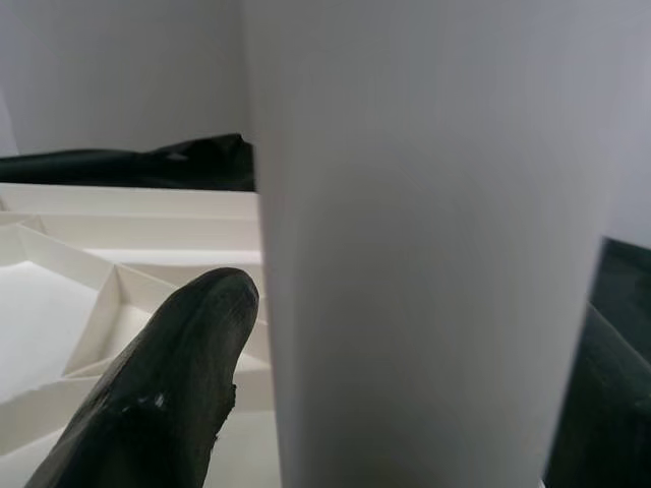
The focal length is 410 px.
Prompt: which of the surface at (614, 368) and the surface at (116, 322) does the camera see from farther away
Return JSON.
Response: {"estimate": "surface at (116, 322)"}

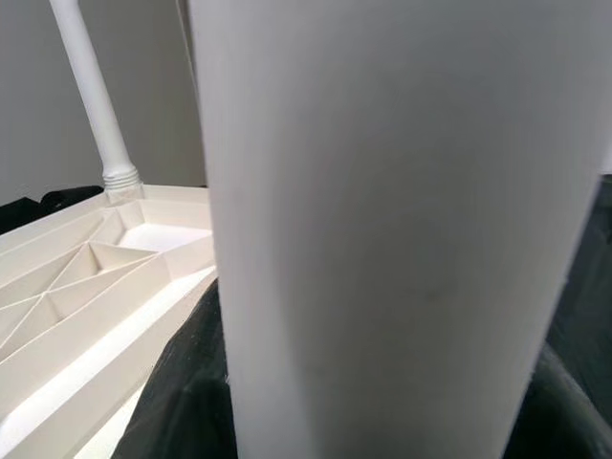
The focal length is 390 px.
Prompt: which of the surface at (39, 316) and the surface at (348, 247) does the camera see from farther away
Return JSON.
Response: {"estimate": "surface at (39, 316)"}

